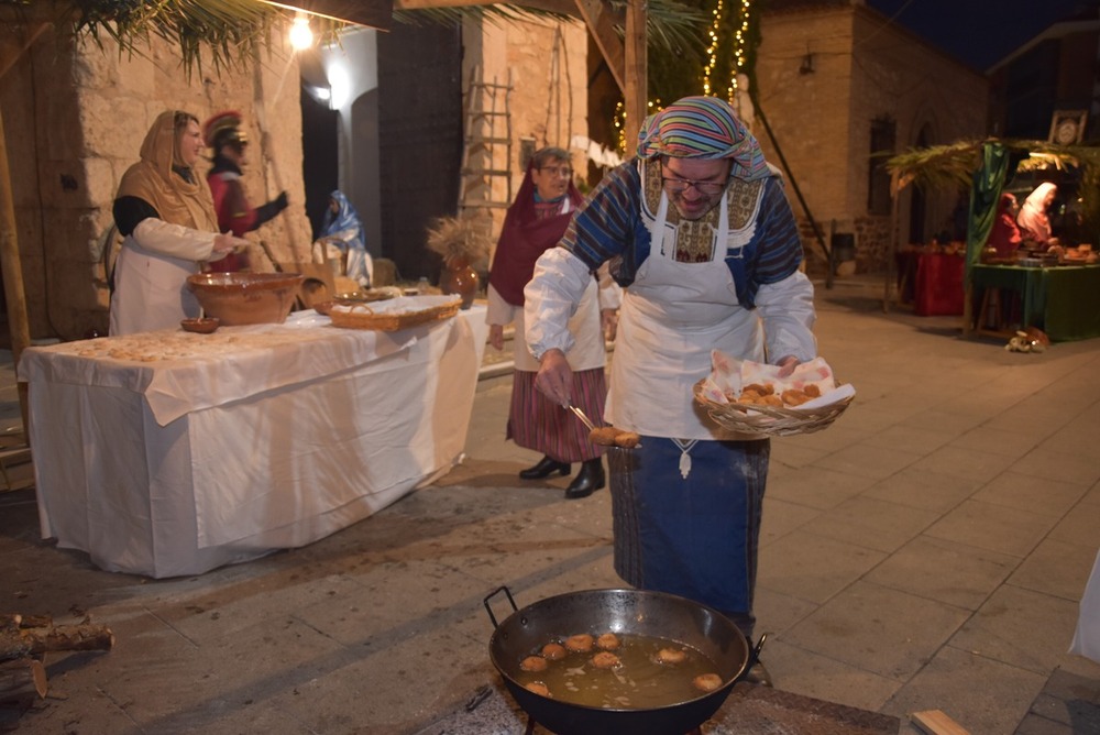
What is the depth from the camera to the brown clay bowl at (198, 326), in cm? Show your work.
Opposite edges: (181, 327), (220, 324)
Real size parallel to the image plane ≈ 16.7 cm
Size in pixels = sqrt((220 - 181)^2 + (327 - 324)^2) = 39 px
Focal length ≈ 880 px
Distance from the camera = focal length * real size / size in pixels = 880 * 16.7 / 39 = 376.8 cm
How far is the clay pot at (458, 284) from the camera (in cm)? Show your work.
Opposite edges: (461, 257), (461, 309)
Real size parallel to the image plane ≈ 29.8 cm
Size in pixels = 309 - 257 = 52 px
Distance from the camera = focal length * real size / size in pixels = 880 * 29.8 / 52 = 504.3 cm
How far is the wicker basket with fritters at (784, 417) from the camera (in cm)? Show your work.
Opposite edges: (693, 401), (851, 403)
Real size parallel to the image plane ≈ 37.6 cm
Size in pixels = sqrt((851 - 693)^2 + (403 - 401)^2) = 158 px
Distance from the camera = focal length * real size / size in pixels = 880 * 37.6 / 158 = 209.4 cm
